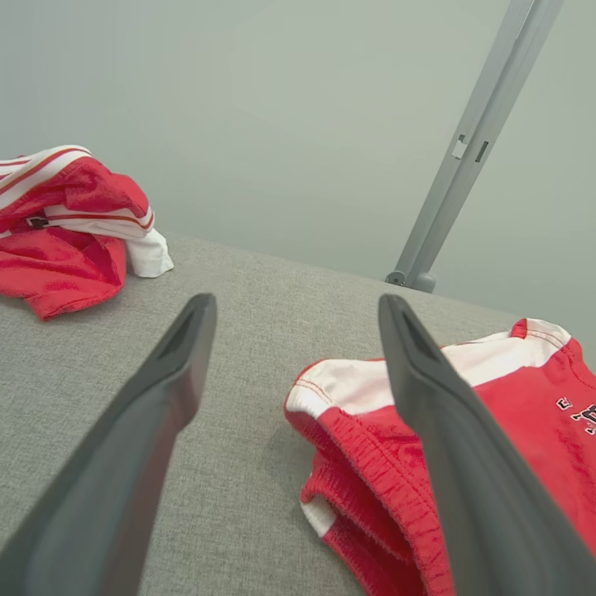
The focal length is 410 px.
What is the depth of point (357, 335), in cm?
32.9
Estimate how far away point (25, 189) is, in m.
0.27
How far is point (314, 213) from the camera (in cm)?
66.4
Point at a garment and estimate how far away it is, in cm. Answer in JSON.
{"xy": [36, 220], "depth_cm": 29.8}
